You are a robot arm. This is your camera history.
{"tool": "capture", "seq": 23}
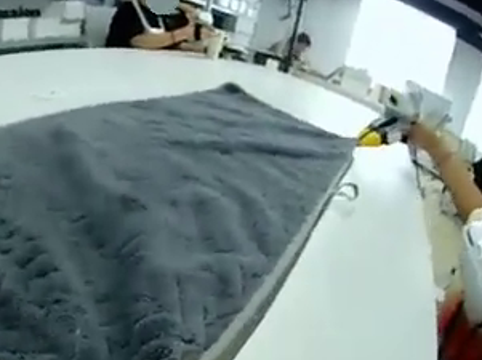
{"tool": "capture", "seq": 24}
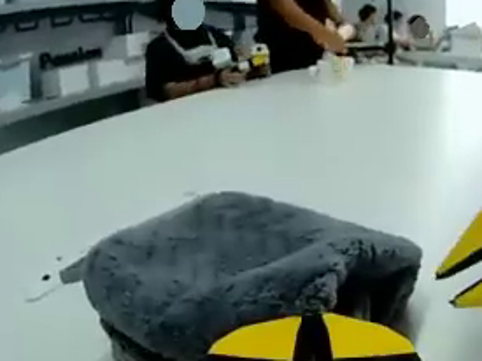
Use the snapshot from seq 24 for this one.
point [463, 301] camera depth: 6.6 inches.
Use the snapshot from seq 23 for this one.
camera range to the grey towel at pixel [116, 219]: 7.9 inches.
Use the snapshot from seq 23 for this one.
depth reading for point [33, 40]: 75.9 inches.
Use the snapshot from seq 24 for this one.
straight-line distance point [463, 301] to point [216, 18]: 144.3 inches.
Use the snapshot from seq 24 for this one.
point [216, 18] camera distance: 134.6 inches.
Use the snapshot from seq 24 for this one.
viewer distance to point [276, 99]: 41.9 inches.
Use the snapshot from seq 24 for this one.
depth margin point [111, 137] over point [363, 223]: 17.4 inches.
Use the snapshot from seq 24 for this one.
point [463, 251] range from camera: 7.1 inches.
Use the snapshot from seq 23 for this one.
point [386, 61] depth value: 214.1 inches.
